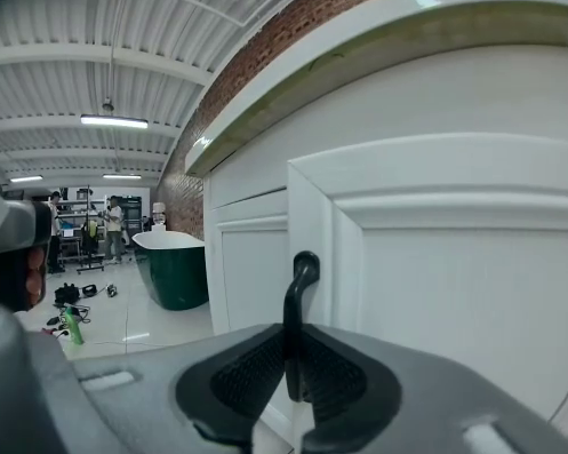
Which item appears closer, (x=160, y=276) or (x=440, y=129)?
(x=440, y=129)

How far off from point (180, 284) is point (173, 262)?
191 mm

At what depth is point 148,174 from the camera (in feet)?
14.153

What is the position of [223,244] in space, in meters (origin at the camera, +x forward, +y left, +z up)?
(0.330, 0.119, -0.033)

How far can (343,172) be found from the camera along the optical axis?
11.1cm

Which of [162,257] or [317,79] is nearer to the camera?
[317,79]

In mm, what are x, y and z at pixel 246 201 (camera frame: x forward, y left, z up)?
(267, 59, 39)

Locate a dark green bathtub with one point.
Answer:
(173, 269)

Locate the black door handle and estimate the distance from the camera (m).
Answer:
(295, 299), 0.098 m

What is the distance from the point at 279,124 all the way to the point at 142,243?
6.328 ft

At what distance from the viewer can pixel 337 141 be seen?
0.152 metres

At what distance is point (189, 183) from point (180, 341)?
192.2 centimetres

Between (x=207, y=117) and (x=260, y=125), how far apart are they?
209.7 cm

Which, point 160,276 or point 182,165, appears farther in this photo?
point 182,165

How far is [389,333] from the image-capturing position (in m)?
0.119

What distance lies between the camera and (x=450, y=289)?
0.084 meters

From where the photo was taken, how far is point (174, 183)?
2885mm

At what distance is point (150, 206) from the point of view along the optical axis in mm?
5018

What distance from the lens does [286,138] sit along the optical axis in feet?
0.662
